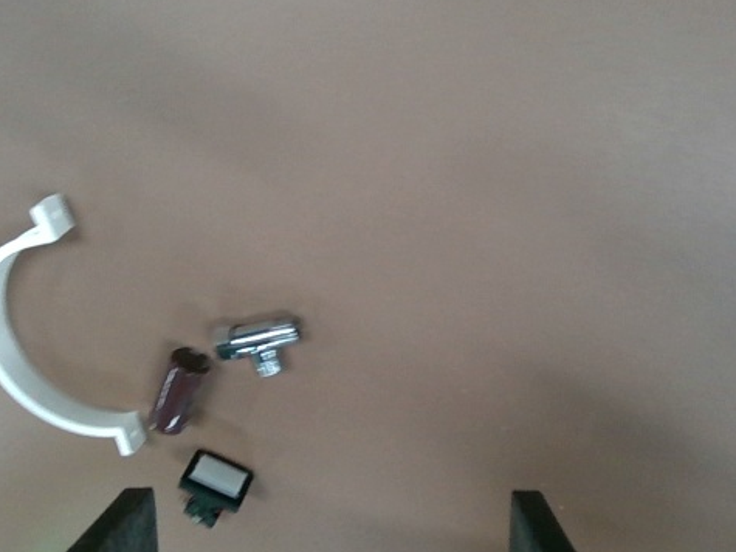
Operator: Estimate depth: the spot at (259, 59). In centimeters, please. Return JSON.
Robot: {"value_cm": 36.6}
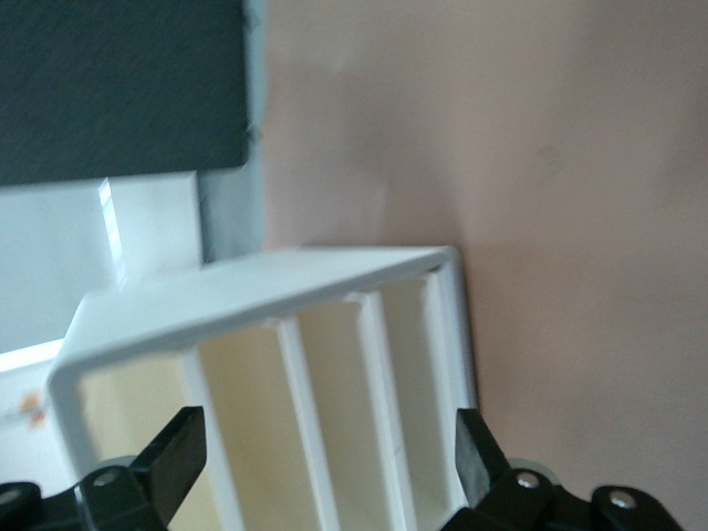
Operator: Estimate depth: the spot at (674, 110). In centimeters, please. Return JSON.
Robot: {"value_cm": 21.4}
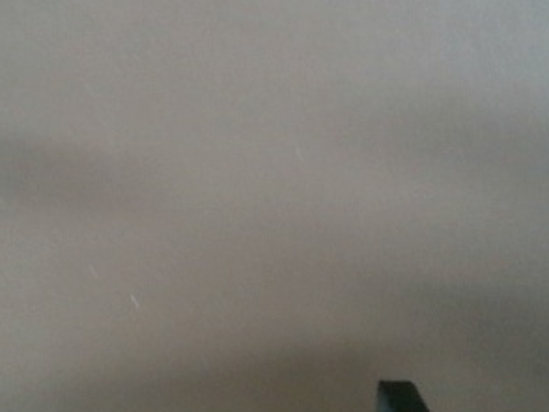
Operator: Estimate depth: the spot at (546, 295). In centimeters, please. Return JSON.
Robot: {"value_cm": 37.8}
